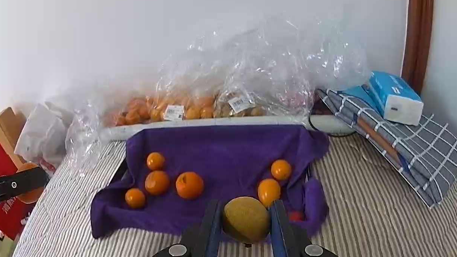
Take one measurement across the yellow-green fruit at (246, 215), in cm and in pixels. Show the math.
Real span ~ 2.4 cm
Opposite edges: (246, 196), (246, 244)
Apparent span = 244 - 196 = 48 px
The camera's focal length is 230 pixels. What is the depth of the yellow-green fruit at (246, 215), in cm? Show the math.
Depth = focal length * real span / apparent span = 230 * 2.4 / 48 = 11.5 cm
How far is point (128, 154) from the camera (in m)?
0.401
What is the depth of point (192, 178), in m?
0.335
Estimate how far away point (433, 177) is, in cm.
26.2
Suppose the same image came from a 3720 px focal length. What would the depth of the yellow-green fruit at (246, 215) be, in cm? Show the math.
Depth = focal length * real span / apparent span = 3720 * 2.4 / 48 = 186.0 cm
